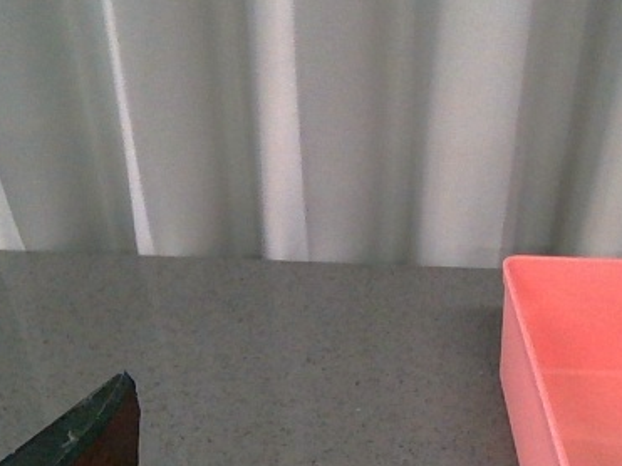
Straight-line distance, the surface at x=148, y=153 to the surface at x=378, y=198: 0.236 m.
Measured from the camera, the surface at x=482, y=285 is 0.659 m away.
The distance from the camera to the surface at x=575, y=118 is 0.651 m.
